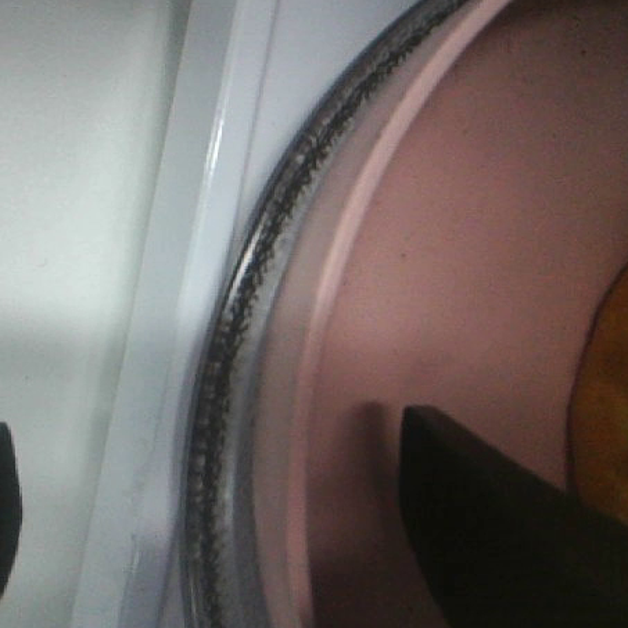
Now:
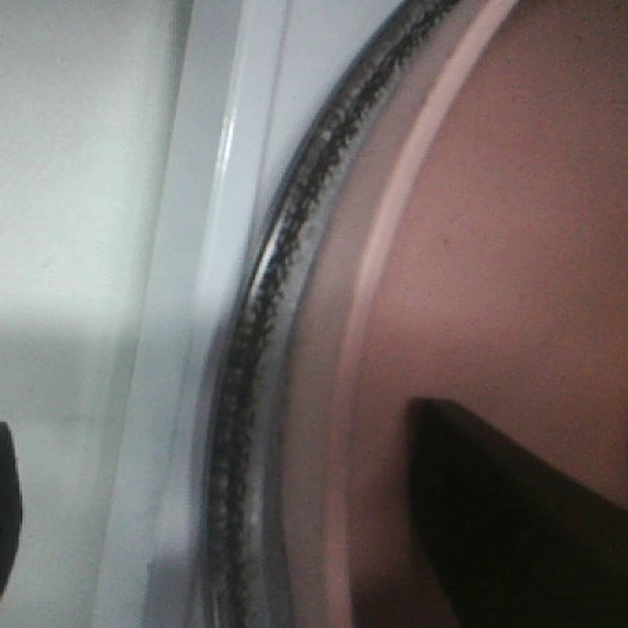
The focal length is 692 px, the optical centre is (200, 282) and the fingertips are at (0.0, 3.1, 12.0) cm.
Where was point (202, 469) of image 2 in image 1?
[182, 449]
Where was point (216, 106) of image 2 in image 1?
[205, 126]
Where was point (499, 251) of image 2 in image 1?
[452, 262]
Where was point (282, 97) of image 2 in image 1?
[263, 122]
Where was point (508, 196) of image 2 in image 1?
[460, 212]
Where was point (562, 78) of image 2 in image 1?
[507, 113]
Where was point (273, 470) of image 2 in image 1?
[245, 452]
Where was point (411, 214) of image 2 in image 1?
[368, 232]
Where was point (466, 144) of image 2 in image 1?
[420, 170]
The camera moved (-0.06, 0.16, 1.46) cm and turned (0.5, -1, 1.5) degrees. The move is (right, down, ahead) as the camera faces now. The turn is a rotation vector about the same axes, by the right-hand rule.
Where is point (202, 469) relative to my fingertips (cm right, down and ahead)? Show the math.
Match in image 1: (182, 449)
Lens distortion: small
Corrected for the turn = (182, 449) rotated by (-0.5, 1, -1.5) degrees = (199, 456)
Disparity in y = 456 - 469 = -13 px
Pixels from centre = 456 - 282 = 174 px
Depth = (focal length * move down - pixels from centre * move ahead) / disparity = (692 * 0.16 - 174 * 1.46) / (-13) = (110.72 - 254.04) / (-13) = -143.32 / (-13) = 11.0 cm
Right of the camera = (x - centre x) * depth / focal length = (202 - 200) * 11.0 / 692 = 0.0 cm
Down from the camera = (y - centre y) * depth / focal length = (469 - 282) * 11.0 / 692 = 3.0 cm
From the fingertips = (right, down, depth) - fingertips = (0.0, 3.0, 11.0) - (0.0, 3.1, 12.0) = (0.0, -0.1, -1.0) cm
Between the fingers? yes
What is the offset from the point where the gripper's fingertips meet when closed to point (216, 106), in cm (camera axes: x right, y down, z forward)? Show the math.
Match in image 1: (205, 126)
Lens distortion: small
Corrected for the turn = (205, 126) rotated by (-0.5, 1, -1.5) degrees = (213, 132)
Disparity in y = 132 - 106 = 26 px
Pixels from centre = 132 - 282 = -150 px
Depth = (focal length * move down - pixels from centre * move ahead) / disparity = (692 * 0.16 - (-150) * 1.46) / 26 = (110.72 - (-219)) / 26 = 329.72 / 26 = 12.7 cm
Right of the camera = (x - centre x) * depth / focal length = (216 - 200) * 12.7 / 692 = 0.3 cm
Down from the camera = (y - centre y) * depth / focal length = (106 - 282) * 12.7 / 692 = -3.2 cm
From the fingertips = (right, down, depth) - fingertips = (0.3, -3.2, 12.7) - (0.0, 3.1, 12.0) = (0.3, -6.3, 0.7) cm
Between the fingers? no
